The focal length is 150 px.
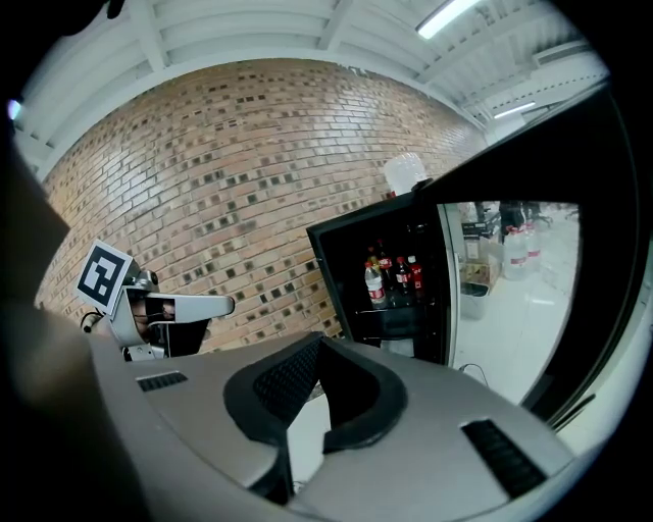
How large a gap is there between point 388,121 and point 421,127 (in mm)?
567

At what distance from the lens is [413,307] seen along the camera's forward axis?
20.77 inches

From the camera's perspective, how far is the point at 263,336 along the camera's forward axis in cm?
73.5

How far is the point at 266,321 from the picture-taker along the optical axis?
742 mm

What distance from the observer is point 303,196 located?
2.602 ft

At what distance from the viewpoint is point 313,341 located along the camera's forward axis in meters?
0.09

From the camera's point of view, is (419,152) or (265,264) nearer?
(265,264)

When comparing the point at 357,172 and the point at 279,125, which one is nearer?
the point at 279,125

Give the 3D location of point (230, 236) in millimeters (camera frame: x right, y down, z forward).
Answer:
(-450, -85, 670)

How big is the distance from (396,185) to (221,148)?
3.338 ft

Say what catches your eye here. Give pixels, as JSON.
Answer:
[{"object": "door", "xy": [550, 274]}]

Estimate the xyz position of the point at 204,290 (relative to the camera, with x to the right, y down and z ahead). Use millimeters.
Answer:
(-579, 177, 628)

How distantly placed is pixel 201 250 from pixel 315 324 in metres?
0.72

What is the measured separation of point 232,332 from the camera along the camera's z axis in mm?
675

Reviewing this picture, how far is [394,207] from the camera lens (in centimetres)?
34.1

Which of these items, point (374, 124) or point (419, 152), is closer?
point (374, 124)

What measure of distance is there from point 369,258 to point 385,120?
122.0 centimetres

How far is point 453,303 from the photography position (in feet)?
1.06
